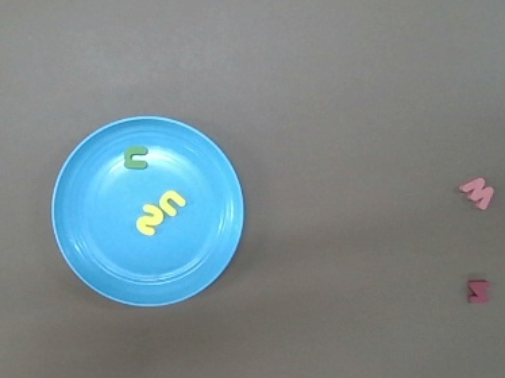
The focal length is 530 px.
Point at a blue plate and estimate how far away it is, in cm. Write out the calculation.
Position in the image: (158, 265)
Endpoints: (80, 143), (215, 279)
Span in the image = √((215 − 80)² + (279 − 143)²) = 192 px
Physical span ≈ 19.8 cm
Distance from the camera = focal length × physical span / span in the image = 530 × 19.8 / 192 = 54.7 cm
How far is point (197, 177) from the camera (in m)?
0.552
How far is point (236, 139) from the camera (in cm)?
55.8
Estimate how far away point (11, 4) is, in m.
0.543
